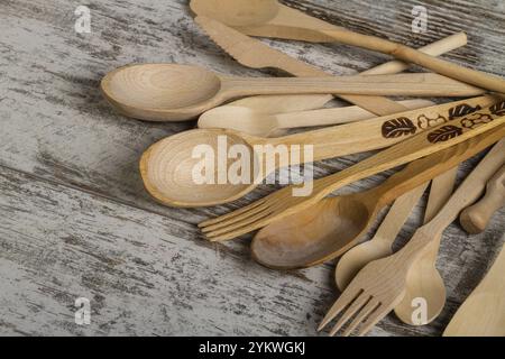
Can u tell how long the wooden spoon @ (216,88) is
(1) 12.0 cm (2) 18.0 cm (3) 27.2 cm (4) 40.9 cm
(3)
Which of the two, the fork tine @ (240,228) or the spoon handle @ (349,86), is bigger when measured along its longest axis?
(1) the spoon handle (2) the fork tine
(1)
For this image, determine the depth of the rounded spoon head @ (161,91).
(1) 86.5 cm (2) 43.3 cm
(1)
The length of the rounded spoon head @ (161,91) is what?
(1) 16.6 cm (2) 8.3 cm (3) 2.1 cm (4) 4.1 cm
(2)
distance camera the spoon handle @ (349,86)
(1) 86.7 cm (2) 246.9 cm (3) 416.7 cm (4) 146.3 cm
(1)
